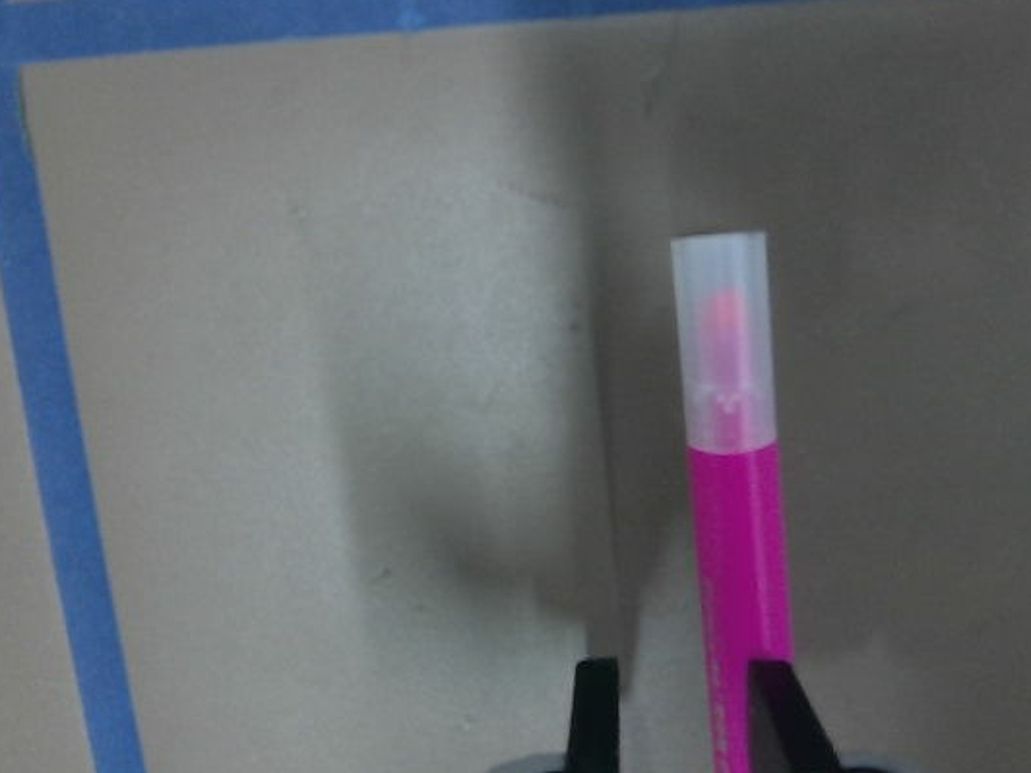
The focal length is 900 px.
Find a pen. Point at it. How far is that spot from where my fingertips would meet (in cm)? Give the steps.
Where the fingertips would meet: at (683, 717), depth ~ 16.0 cm
Pen: at (718, 270), depth ~ 15.0 cm
Ahead = object depth - fingertip depth = 15.0 - 16.0 = -1.0 cm
Right of the fingertips ~ 0.5 cm
Down from the fingertips ~ -7.8 cm
Distance = sqrt(ahead**2 + right**2 + down**2) = sqrt((-1.0)**2 + 0.5**2 + (-7.8)**2) = 7.9 cm
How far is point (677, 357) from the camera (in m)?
0.160
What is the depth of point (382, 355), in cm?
16.1
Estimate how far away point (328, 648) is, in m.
0.171
